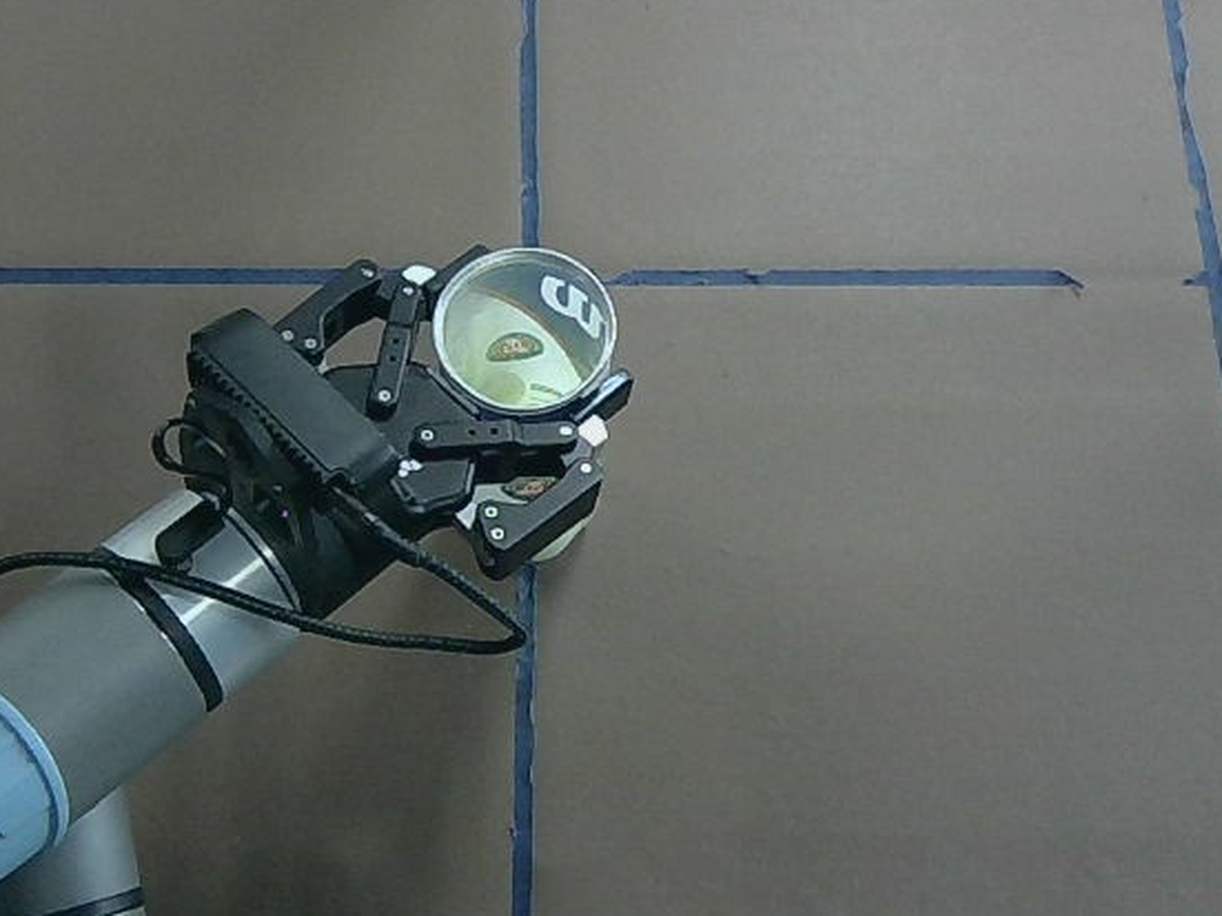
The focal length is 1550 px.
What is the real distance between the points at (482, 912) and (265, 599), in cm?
27.0
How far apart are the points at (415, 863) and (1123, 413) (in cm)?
46.0
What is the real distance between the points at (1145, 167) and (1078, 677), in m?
0.320
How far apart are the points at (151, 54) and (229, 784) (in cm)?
44.7
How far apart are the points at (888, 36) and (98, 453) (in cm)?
53.7
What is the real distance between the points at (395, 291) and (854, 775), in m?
0.348
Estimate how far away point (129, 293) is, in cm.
89.1
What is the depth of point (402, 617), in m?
0.826
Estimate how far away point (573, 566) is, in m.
0.833
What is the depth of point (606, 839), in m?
0.787
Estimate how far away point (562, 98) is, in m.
0.940
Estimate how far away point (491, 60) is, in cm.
94.7
